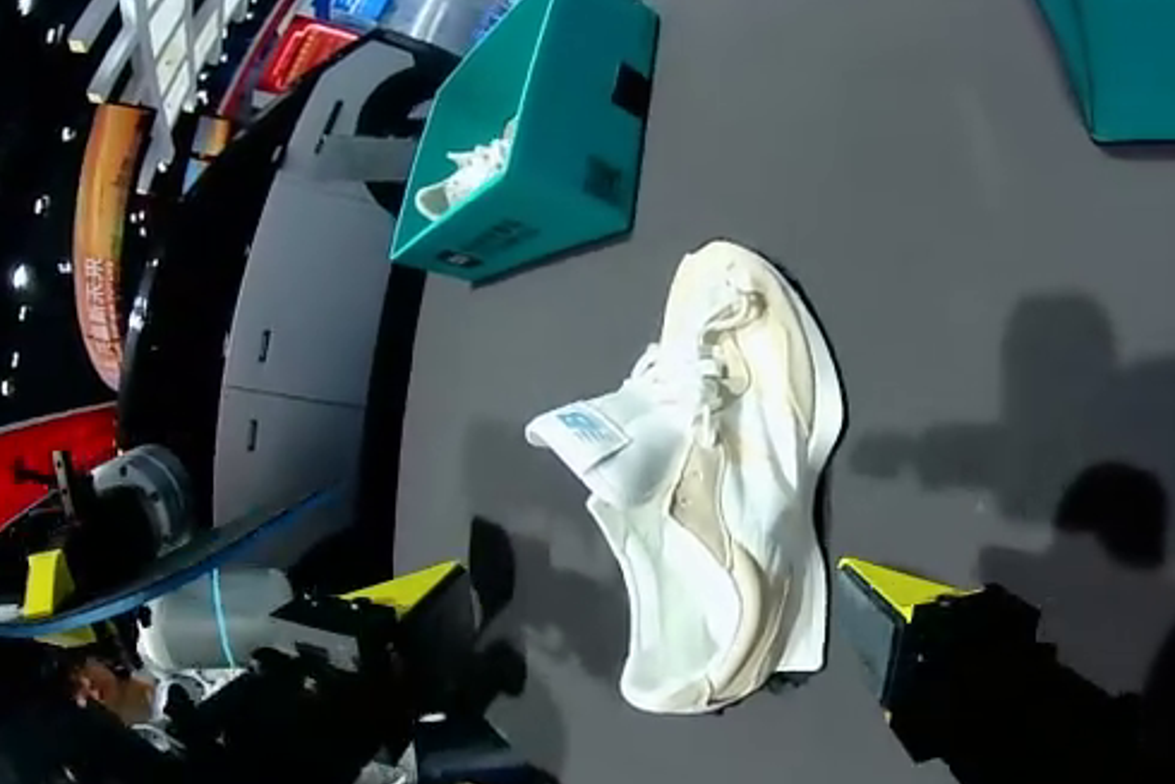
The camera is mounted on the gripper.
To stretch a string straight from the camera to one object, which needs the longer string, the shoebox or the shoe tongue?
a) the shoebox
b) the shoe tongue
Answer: a
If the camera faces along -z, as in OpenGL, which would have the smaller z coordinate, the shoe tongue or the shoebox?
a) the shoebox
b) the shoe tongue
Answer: a
